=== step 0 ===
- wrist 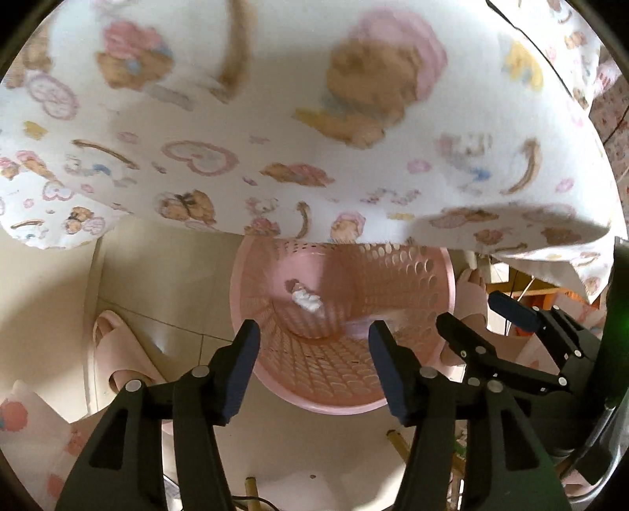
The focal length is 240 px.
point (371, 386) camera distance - 24cm
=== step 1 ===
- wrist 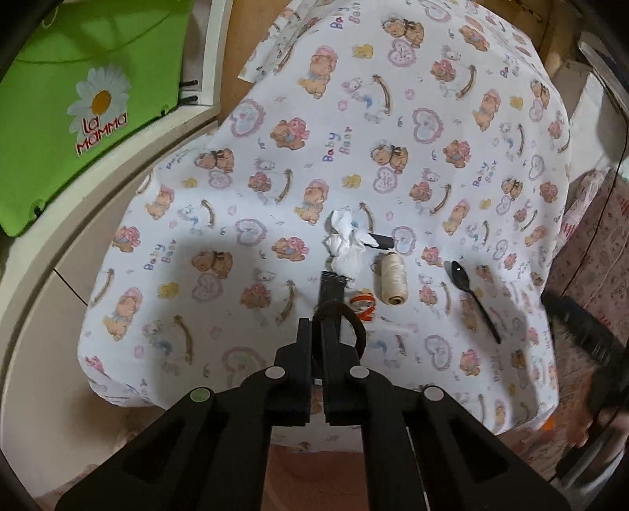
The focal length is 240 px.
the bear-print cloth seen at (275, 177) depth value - 22cm
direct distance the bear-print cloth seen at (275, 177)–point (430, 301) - 20cm
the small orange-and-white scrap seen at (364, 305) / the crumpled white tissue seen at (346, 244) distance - 6cm
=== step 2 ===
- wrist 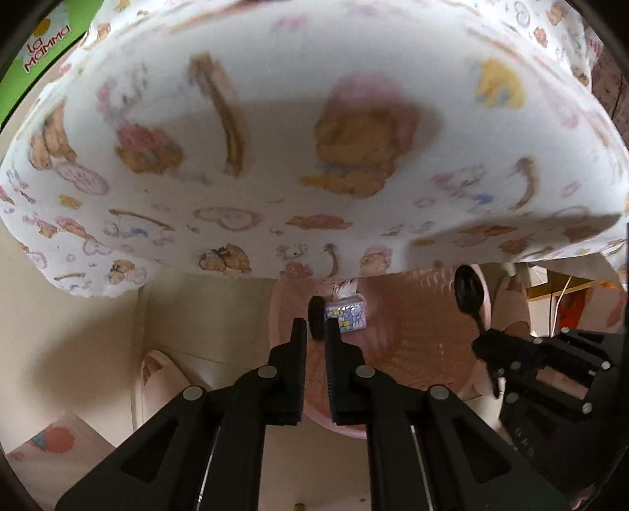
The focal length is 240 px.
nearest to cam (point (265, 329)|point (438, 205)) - point (438, 205)
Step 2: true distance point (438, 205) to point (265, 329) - 40cm
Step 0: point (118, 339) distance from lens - 32cm
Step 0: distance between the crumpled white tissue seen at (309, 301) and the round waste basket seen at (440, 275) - 23cm
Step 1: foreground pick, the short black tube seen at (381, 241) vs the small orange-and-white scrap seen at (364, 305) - the small orange-and-white scrap
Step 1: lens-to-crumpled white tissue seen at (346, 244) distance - 22cm
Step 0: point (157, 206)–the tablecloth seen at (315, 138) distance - 11cm
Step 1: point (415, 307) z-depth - 22cm
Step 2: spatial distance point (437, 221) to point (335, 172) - 6cm
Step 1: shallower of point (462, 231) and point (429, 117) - point (429, 117)
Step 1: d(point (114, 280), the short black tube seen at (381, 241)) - 26cm
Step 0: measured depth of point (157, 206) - 12cm
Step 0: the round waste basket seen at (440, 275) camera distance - 25cm
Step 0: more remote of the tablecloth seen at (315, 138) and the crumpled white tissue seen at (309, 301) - the crumpled white tissue
